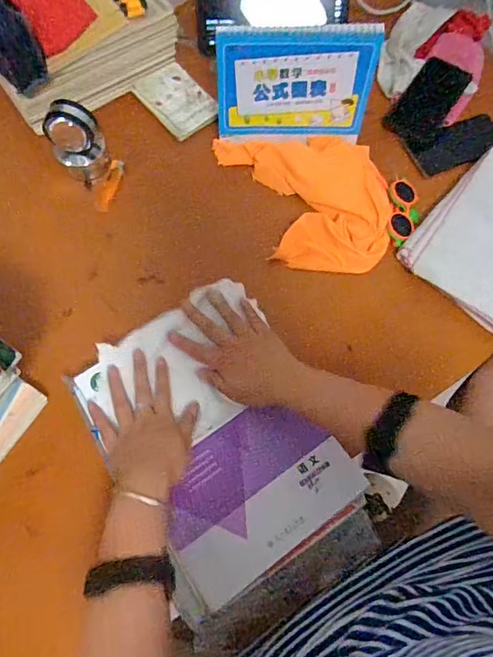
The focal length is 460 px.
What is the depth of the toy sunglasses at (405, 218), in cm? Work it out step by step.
Edges: (398, 179), (399, 247)
True size ≈ 10.0 cm
Size in the image = √((399 − 398)² + (247 − 179)²) = 68 px
Depth = focal length × true size ÷ size in the image = 460 × 10.0 ÷ 68 = 67.6 cm
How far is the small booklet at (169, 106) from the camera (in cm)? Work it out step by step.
Edges: (151, 73), (203, 128)
True size ≈ 12.0 cm
Size in the image = √((203 − 151)² + (128 − 73)²) = 76 px
Depth = focal length × true size ÷ size in the image = 460 × 12.0 ÷ 76 = 72.6 cm
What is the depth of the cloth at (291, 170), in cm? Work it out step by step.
Edges: (217, 164), (374, 164)
True size ≈ 22.7 cm
Size in the image = 374 − 217 = 157 px
Depth = focal length × true size ÷ size in the image = 460 × 22.7 ÷ 157 = 66.5 cm
